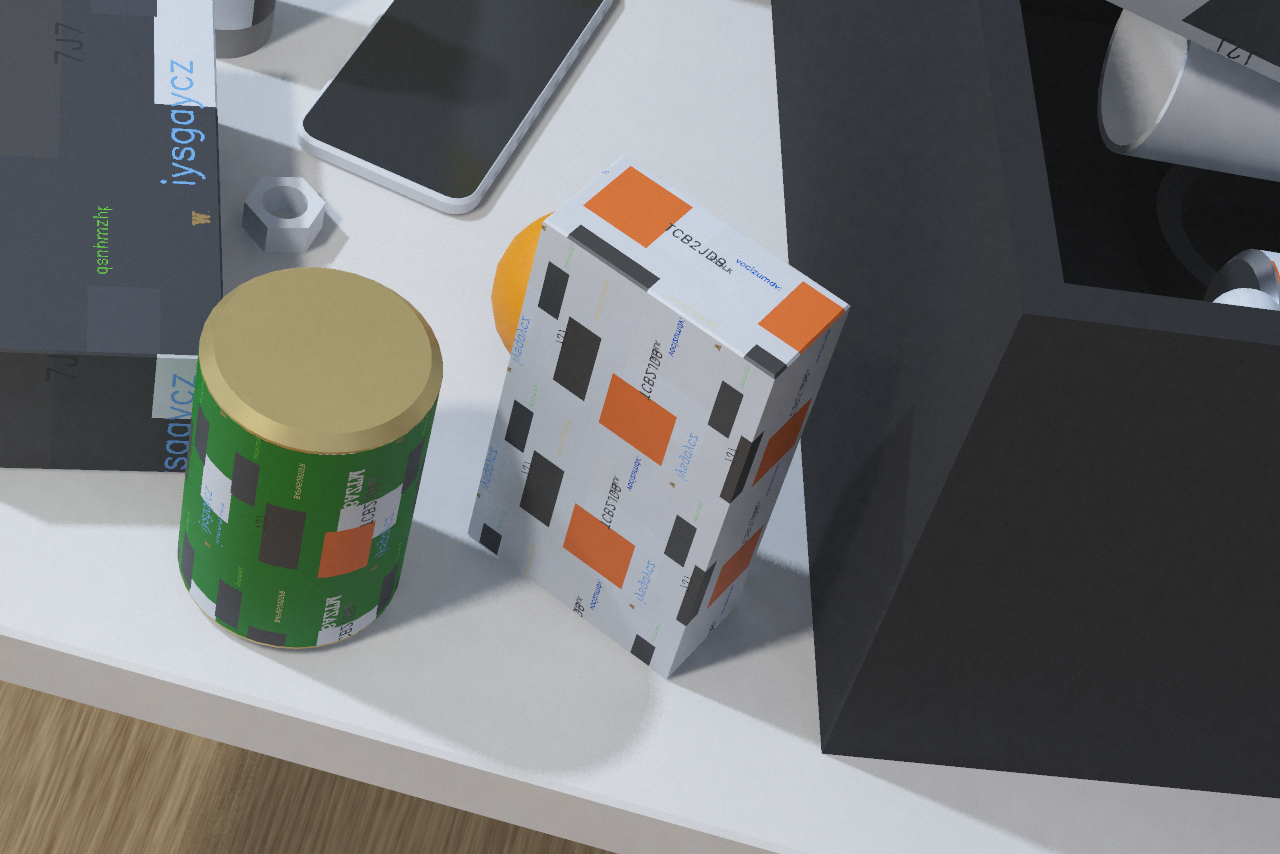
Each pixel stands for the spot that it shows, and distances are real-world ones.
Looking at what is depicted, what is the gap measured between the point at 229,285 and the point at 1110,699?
0.346 m

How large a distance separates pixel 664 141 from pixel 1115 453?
0.340 meters

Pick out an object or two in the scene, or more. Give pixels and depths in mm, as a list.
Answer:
- can [305,454]: 782 mm
- nut [288,201]: 982 mm

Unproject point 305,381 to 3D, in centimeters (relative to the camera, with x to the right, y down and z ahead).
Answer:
(-10.0, -1.4, 79.2)

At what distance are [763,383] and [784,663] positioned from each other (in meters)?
0.158

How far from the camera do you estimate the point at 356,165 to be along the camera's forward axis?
1.000 meters

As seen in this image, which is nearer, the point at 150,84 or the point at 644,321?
the point at 644,321

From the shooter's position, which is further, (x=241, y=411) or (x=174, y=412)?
(x=174, y=412)

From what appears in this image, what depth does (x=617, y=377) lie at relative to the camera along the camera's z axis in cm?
81.0

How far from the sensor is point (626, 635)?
88.4 centimetres

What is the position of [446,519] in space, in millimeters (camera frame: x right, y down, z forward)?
(-66, 32, 910)

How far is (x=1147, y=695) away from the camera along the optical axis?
854 mm

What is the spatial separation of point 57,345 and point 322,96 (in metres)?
0.208

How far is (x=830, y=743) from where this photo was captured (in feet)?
2.866

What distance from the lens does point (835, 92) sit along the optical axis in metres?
0.973

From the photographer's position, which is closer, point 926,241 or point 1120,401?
point 1120,401

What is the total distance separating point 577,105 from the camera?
3.457ft

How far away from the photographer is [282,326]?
0.804m
